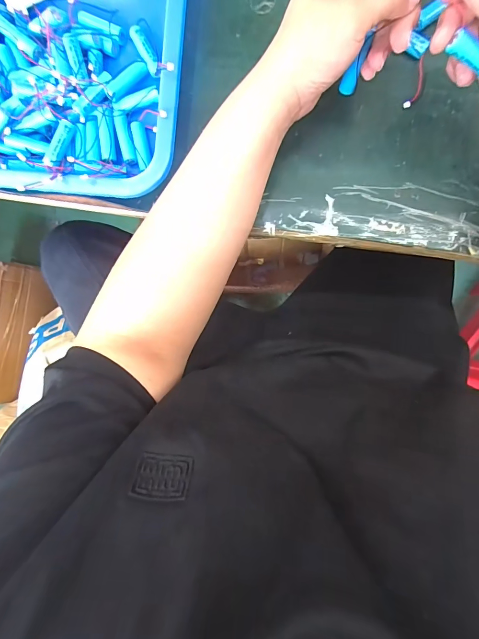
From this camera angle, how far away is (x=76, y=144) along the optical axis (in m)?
0.33

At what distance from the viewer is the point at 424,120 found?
0.32 m

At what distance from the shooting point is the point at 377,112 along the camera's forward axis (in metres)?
0.32

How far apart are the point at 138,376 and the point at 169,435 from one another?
72 millimetres

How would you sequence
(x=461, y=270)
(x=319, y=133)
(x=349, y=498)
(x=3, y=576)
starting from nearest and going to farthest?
(x=3, y=576) < (x=349, y=498) < (x=319, y=133) < (x=461, y=270)

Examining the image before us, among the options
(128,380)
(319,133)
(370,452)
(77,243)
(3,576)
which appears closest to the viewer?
(3,576)

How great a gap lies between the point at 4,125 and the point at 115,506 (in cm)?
35.1

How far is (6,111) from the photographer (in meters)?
0.31

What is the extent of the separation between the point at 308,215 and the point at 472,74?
0.519 ft

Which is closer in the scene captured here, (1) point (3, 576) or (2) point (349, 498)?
(1) point (3, 576)

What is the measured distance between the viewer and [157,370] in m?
0.30

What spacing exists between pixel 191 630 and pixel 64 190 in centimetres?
35.6

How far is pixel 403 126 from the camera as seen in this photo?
32.2cm

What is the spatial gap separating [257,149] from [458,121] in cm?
21.2

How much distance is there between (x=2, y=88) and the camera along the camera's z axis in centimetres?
31.5

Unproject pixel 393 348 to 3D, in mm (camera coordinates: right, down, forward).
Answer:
(223, 43, 471)

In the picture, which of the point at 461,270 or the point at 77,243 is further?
the point at 461,270

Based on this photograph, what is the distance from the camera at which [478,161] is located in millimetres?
312

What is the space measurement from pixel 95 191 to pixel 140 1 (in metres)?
0.20

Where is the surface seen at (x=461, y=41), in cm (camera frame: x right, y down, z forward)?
(15.7, -19.6, 22.9)

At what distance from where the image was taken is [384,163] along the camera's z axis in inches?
12.70

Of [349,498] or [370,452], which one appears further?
[370,452]

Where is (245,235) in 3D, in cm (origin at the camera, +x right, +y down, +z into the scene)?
(0.5, -8.1, 31.2)
